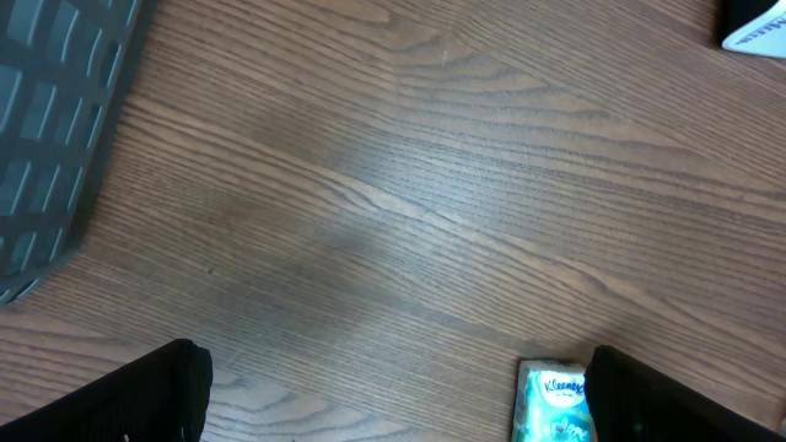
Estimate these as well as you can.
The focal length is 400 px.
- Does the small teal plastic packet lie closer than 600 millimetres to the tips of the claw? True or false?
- true
